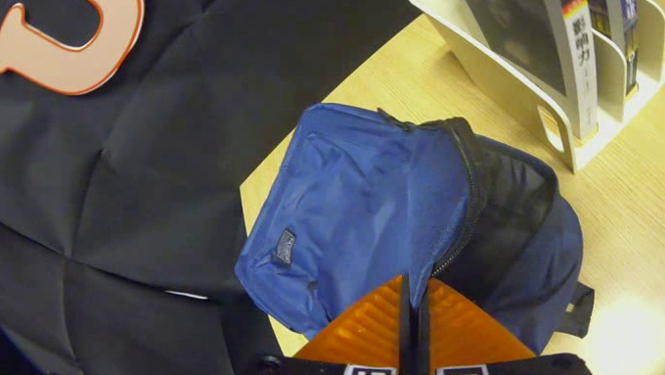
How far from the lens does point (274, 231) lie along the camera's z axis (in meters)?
0.444

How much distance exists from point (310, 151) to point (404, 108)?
0.616 feet

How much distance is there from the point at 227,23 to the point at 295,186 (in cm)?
31.7

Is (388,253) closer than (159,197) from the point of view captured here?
Yes

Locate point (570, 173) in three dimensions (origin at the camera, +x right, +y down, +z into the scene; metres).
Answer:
(0.263, -0.010, 0.275)

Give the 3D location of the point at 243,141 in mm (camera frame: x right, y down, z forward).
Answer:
(-201, -109, 667)

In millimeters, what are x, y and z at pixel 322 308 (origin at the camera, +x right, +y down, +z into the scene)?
(-20, 177, 377)

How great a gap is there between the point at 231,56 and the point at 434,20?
35.9 centimetres

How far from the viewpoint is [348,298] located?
1.169 ft

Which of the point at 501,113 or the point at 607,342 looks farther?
the point at 501,113

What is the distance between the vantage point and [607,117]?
9.76 inches

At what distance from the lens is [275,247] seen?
436 millimetres

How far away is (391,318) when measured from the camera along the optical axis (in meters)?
0.107

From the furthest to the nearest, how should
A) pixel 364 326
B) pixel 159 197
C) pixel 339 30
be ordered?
pixel 159 197, pixel 339 30, pixel 364 326

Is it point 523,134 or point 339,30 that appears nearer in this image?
point 523,134

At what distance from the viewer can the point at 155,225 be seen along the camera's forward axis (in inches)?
25.31

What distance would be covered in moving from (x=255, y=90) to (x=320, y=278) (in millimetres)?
406

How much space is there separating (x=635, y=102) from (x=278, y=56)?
57.0 cm

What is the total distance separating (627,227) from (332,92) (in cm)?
59.8

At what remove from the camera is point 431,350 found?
0.084 meters

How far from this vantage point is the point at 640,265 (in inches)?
7.47

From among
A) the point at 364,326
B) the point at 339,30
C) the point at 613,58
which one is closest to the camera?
the point at 364,326

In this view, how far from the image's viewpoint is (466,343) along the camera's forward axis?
85 mm
